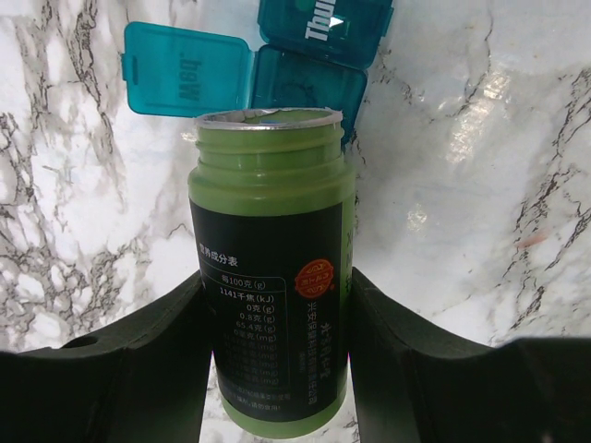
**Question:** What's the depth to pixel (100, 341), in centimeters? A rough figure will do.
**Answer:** I'd say 7cm.

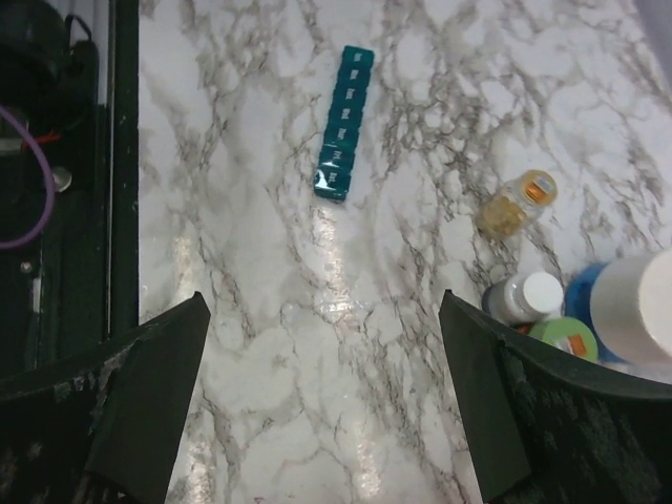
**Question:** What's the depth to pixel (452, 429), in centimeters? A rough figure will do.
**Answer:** I'd say 42cm.

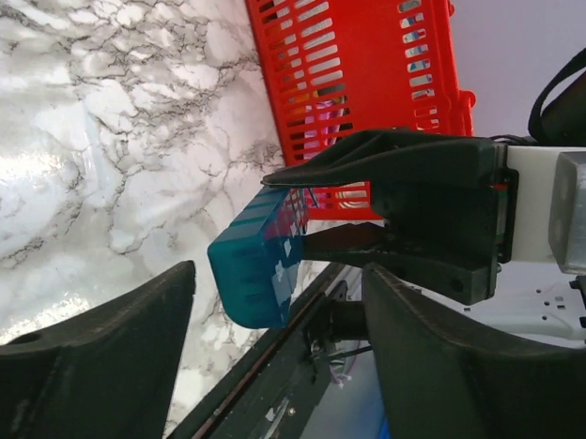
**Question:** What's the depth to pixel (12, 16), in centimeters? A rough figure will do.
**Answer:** I'd say 22cm.

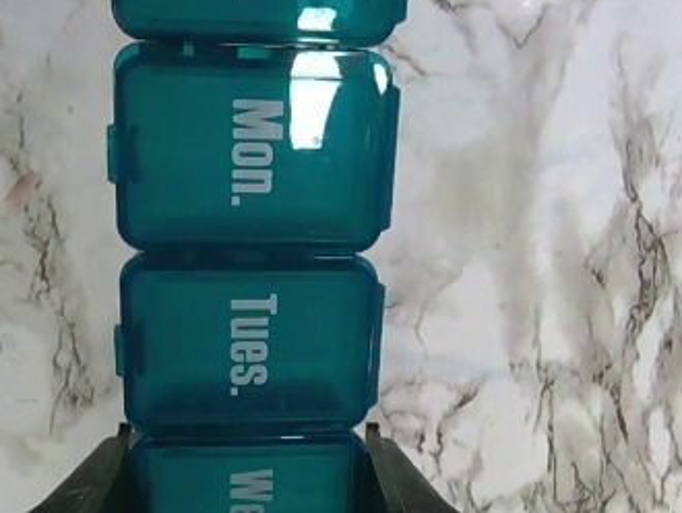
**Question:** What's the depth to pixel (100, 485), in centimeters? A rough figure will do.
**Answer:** I'd say 11cm.

